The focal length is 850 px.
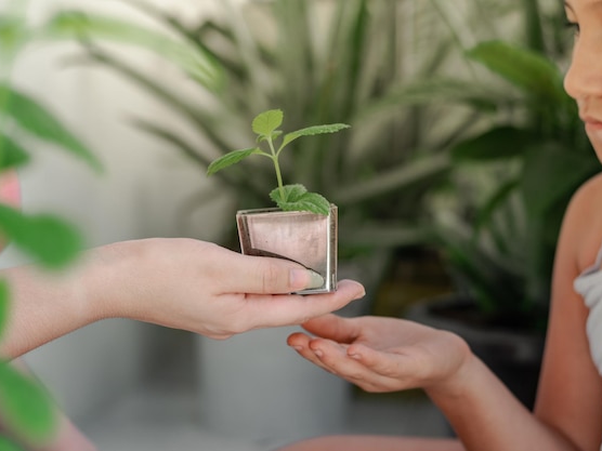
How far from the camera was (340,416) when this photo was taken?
187 cm

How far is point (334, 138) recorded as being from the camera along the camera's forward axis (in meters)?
1.88

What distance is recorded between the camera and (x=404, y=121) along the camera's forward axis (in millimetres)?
2132

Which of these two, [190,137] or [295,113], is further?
[190,137]

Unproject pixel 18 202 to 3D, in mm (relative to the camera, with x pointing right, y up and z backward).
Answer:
(-246, 20, -735)

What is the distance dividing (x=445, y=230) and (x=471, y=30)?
1.59 feet

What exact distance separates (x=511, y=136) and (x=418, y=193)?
0.53 meters

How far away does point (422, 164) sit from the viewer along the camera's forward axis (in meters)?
1.85

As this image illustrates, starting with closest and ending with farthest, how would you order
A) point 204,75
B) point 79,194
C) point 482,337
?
point 204,75 < point 482,337 < point 79,194

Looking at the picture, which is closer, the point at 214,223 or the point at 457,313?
the point at 457,313

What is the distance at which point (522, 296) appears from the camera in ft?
5.51

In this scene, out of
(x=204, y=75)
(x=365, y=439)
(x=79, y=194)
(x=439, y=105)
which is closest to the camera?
(x=204, y=75)

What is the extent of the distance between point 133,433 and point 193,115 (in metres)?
0.70

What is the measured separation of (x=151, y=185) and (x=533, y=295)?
3.54 ft

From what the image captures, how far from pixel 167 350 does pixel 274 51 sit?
2.82 ft

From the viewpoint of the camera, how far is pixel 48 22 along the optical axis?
0.68 ft

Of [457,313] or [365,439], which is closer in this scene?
[365,439]

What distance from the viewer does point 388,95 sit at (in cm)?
163

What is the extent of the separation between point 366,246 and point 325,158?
0.70ft

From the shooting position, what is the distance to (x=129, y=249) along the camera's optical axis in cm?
57

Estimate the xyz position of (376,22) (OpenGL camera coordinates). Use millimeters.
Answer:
(187, 506, -2111)

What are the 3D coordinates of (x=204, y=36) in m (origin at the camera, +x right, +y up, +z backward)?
(-0.22, 0.44, -1.95)

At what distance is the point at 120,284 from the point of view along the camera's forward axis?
0.56 meters
